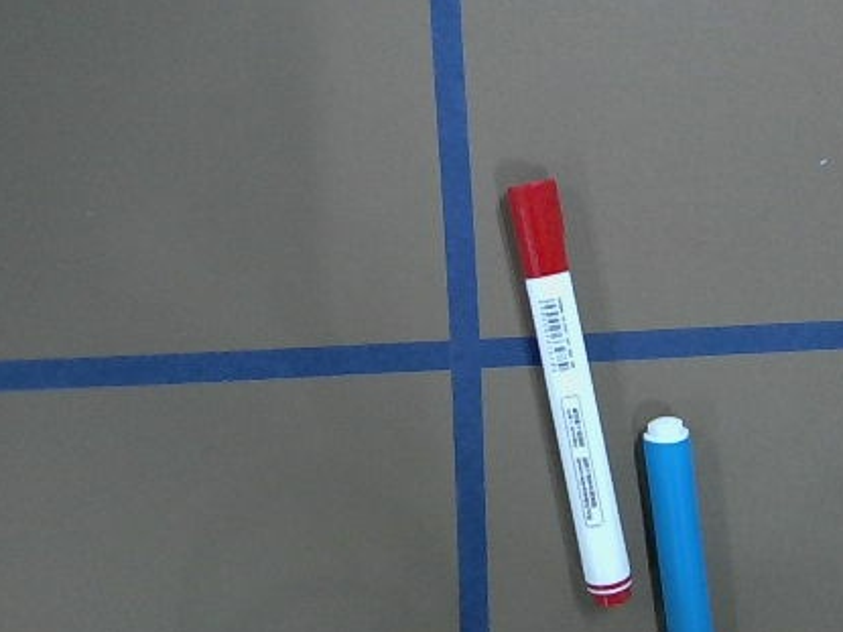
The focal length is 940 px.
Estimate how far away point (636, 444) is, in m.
0.322
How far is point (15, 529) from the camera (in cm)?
30.5
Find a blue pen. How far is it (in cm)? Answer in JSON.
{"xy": [683, 565], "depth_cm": 31.3}
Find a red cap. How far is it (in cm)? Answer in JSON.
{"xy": [539, 230], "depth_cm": 30.2}
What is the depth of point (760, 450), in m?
0.325
